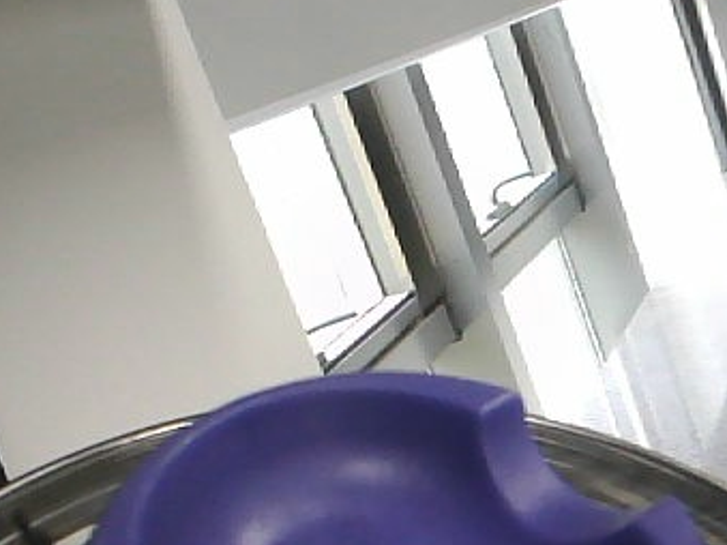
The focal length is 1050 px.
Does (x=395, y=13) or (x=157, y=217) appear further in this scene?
(x=395, y=13)

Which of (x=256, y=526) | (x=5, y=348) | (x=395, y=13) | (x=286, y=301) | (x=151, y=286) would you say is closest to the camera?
(x=256, y=526)

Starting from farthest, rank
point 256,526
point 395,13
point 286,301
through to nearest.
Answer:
point 395,13 → point 286,301 → point 256,526

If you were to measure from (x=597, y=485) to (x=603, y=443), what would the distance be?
0.033 feet

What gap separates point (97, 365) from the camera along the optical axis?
2.269 ft

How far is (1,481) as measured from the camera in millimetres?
537

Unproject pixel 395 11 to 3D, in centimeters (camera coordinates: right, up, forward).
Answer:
(4.5, 35.7, 146.2)

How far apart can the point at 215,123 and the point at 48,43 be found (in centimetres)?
17.6

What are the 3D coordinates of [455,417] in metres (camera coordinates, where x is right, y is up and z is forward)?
(0.011, -0.017, 0.123)

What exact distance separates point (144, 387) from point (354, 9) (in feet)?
2.51

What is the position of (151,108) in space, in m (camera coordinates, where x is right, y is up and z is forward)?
(-0.158, 0.122, 0.799)

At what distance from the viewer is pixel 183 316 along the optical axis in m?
0.78

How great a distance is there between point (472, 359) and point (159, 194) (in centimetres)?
123.3

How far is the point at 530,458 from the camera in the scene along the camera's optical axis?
0.407 ft

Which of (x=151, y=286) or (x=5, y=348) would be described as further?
(x=151, y=286)

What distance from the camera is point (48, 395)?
0.65 m

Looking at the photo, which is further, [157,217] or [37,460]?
[157,217]

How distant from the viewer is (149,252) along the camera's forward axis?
0.76 meters

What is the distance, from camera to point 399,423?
125 mm

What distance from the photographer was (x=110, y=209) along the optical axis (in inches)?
28.95

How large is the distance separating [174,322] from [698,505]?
60.7cm

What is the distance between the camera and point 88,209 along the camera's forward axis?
0.72m

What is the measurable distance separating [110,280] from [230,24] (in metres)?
0.47
